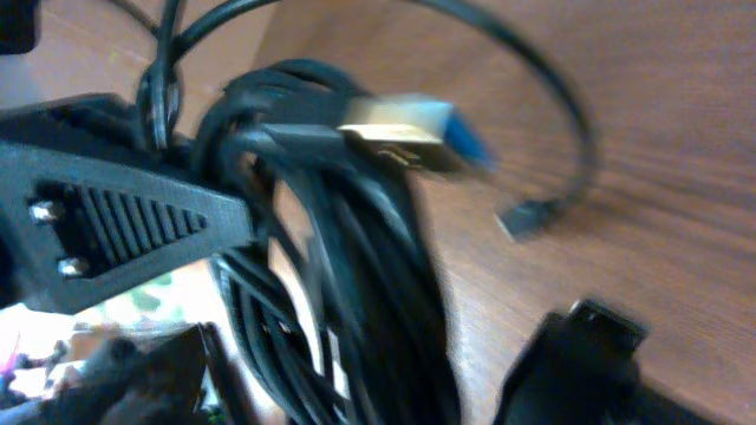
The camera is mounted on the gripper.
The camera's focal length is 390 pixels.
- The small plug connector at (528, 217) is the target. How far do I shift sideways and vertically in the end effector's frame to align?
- 3.6 inches to the right and 1.1 inches down
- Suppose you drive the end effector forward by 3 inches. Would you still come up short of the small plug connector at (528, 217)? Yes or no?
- yes
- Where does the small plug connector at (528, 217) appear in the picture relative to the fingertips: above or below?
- above
